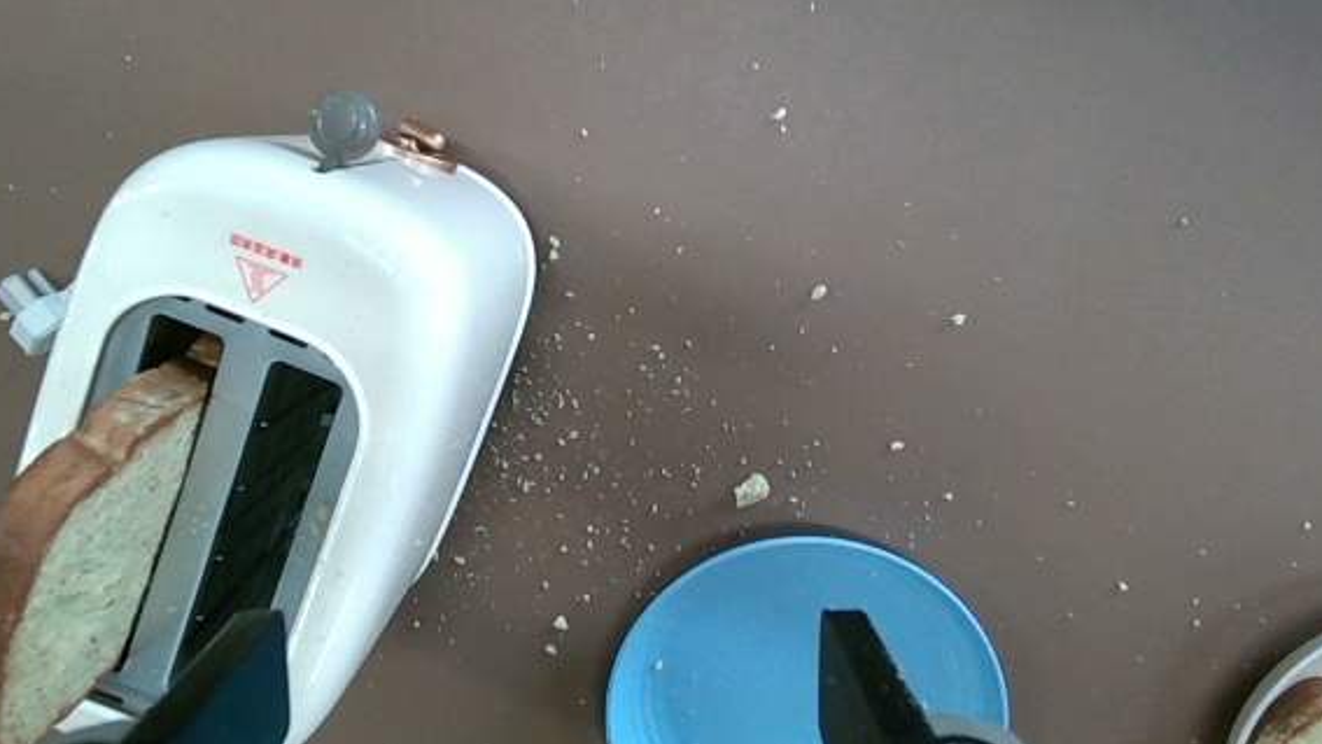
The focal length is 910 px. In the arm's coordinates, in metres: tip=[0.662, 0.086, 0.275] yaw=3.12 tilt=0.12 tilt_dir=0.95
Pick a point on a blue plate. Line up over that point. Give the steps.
Blue plate: pixel (712, 698)
Going straight down, the gripper lands at: (631, 309)
Error right in the picture ≈ 0.039 m
Error up in the picture ≈ -0.204 m
Picture right, in the arm's axes = (cos(yaw), sin(yaw)) = (cos(3.12), sin(3.12)) = (-1.000, 0.022)
Picture up, in the arm's axes = (-sin(yaw), cos(yaw)) = (-0.022, -1.000)
Move = error right × picture right + error up × picture up = 0.039 × (-1.000, 0.022) + (-0.204) × (-0.022, -1.000) = (-0.035, 0.205) m
Goal = tip + move = (0.662, 0.086) + (-0.035, 0.205) = (0.627, 0.291) m
Length of the move = √((-0.035)² + 0.205²) = 0.208 m
Lined up before moving (within 0.02 m)? 0.208 ≥ 0.02, so no
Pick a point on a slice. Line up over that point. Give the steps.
Slice: pixel (43, 602)
Going straight down, the gripper lands at: (631, 309)
Error right in the picture ≈ -0.148 m
Error up in the picture ≈ -0.033 m
Picture right, in the arm's axes = (cos(yaw), sin(yaw)) = (cos(3.12), sin(3.12)) = (-1.000, 0.022)
Picture up, in the arm's axes = (-sin(yaw), cos(yaw)) = (-0.022, -1.000)
Move = error right × picture right + error up × picture up = -0.148 × (-1.000, 0.022) + (-0.033) × (-0.022, -1.000) = (0.149, 0.030) m
Goal = tip + move = (0.662, 0.086) + (0.149, 0.030) = (0.811, 0.116) m
Length of the move = √(0.149² + 0.030²) = 0.152 m
Lined up before moving (within 0.02 m)? 0.152 ≥ 0.02, so no
